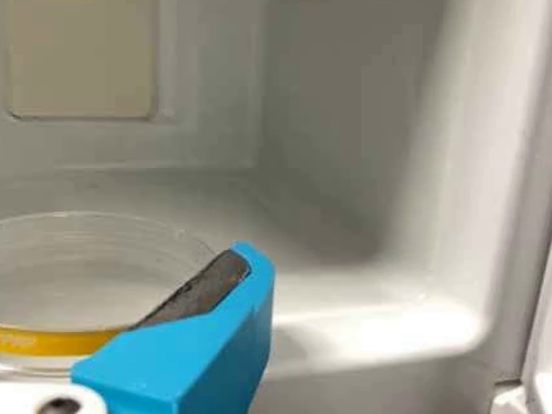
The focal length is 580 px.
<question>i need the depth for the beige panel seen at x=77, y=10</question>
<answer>14.6 inches</answer>
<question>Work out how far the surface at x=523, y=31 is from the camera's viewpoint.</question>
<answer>7.6 inches</answer>
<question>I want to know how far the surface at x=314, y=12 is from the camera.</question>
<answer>13.4 inches</answer>
